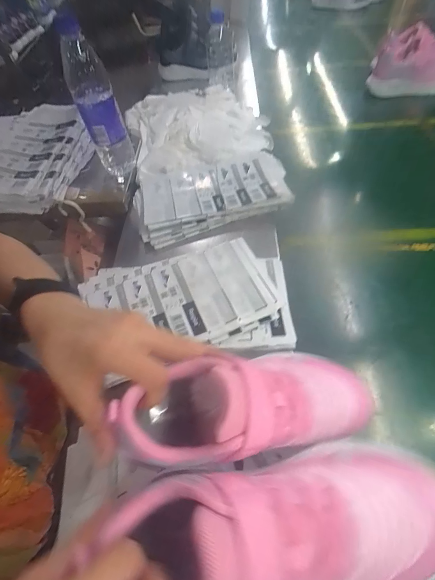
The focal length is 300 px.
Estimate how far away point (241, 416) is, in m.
0.207
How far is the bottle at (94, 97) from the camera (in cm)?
51.1
